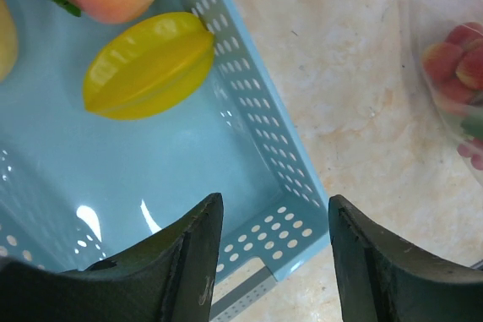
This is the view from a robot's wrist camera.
lateral correction for the light-blue basket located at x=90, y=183	Left
the orange peach located at x=442, y=57 forward separation from the gripper tips along the gripper's axis	20.2 cm
end effector lateral offset to the orange peach located at x=442, y=57	16.0 cm to the right
